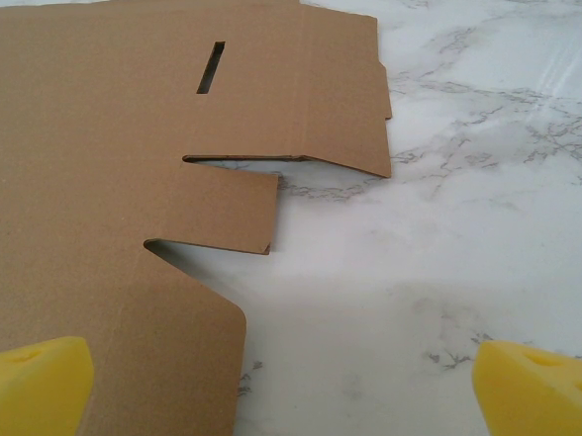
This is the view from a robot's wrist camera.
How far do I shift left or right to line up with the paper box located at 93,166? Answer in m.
left by 0.100
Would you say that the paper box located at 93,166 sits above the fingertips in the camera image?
Yes.
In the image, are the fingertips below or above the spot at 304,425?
Above.
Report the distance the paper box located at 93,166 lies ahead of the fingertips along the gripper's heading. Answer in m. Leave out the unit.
0.123
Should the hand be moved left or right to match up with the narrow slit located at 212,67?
left
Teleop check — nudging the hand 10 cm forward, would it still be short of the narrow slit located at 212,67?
Yes.
